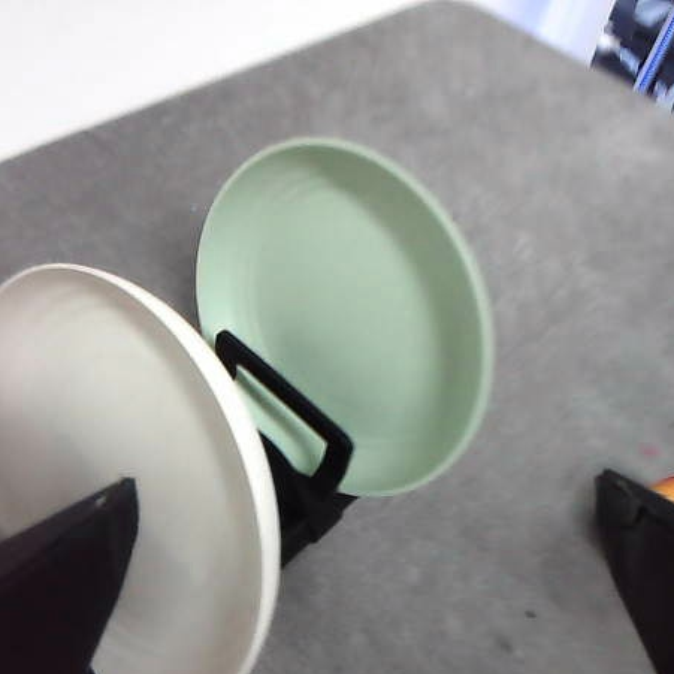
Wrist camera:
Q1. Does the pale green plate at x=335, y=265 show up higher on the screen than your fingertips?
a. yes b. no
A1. a

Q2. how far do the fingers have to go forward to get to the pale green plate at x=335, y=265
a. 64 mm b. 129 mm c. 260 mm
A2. c

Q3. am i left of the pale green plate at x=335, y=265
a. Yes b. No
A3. b

